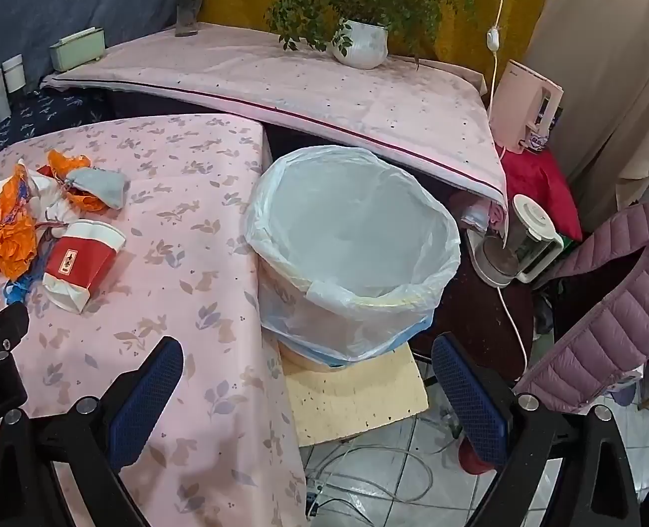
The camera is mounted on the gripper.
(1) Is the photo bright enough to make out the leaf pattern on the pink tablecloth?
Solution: Yes, the scene is lit well enough for the leaf pattern to be clearly visible.
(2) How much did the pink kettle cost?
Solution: The photo doesn't show a price, so I can't tell what the pink kettle cost.
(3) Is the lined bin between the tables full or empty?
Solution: The bin looks empty, with only its plastic liner visible inside.
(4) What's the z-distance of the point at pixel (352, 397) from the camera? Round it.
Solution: About 47 centimeters.
